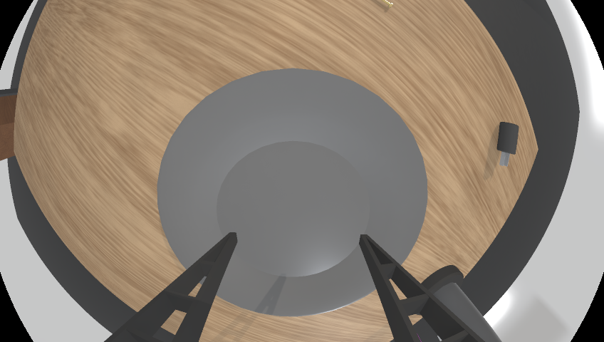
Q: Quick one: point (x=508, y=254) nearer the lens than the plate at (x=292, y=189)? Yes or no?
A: no
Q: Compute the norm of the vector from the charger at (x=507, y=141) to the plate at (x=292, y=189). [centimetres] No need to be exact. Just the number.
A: 25
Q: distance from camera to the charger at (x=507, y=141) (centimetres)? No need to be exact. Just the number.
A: 14
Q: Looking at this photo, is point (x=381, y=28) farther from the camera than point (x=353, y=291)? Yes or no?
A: no
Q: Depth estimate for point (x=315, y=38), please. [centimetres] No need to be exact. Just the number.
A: 13
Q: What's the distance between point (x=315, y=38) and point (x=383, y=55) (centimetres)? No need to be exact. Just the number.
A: 6
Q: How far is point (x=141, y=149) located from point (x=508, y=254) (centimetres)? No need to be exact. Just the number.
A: 305
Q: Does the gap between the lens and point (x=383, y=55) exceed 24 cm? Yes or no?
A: no
